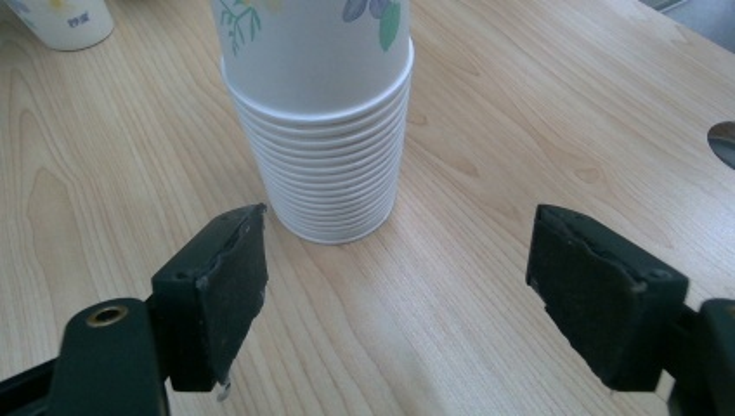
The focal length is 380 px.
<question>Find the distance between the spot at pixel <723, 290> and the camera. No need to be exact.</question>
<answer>It's 19 centimetres away.</answer>
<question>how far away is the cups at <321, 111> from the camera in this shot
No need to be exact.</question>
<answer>Looks like 12 centimetres.</answer>
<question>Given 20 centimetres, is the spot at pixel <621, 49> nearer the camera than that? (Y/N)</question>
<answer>N.</answer>
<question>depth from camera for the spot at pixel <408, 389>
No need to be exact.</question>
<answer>Approximately 17 centimetres.</answer>
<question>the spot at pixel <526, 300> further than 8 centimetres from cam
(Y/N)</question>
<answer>Y.</answer>
